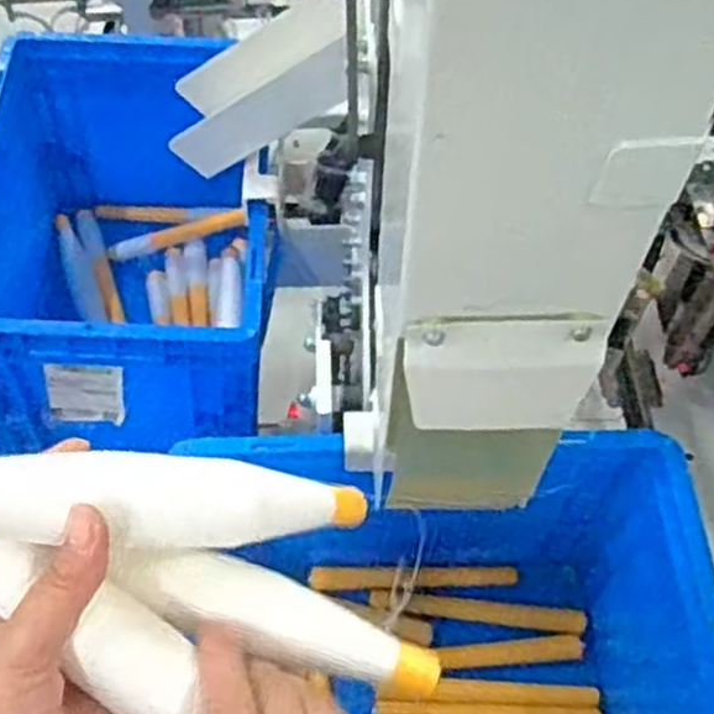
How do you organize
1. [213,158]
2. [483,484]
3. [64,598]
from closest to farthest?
1. [64,598]
2. [483,484]
3. [213,158]

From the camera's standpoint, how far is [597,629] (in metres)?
0.870

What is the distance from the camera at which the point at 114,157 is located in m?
1.130

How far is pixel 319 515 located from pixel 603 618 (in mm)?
542

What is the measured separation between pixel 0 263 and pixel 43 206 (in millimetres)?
116

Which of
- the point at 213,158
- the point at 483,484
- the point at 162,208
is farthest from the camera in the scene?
the point at 162,208

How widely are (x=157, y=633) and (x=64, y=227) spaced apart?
84.5 cm

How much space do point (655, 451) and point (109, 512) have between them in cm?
50.9

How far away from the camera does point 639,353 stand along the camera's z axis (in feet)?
4.653

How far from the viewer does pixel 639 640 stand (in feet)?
2.554

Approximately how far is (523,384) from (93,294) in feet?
2.605

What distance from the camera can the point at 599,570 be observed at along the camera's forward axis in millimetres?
863

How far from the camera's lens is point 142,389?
2.839 feet

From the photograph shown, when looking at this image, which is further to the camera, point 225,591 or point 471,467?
point 471,467

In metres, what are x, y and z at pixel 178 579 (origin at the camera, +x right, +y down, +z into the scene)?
(-0.074, 0.091, 0.366)

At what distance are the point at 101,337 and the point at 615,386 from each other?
883 millimetres

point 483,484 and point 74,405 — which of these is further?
point 74,405

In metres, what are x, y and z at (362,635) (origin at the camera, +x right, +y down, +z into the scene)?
(0.001, 0.120, 0.393)

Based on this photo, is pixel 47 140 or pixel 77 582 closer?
pixel 77 582

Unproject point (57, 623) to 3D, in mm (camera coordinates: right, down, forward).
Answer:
(-104, 92, 306)

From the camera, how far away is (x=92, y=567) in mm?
311

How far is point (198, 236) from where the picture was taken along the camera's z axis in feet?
3.674

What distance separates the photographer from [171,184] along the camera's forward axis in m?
1.211
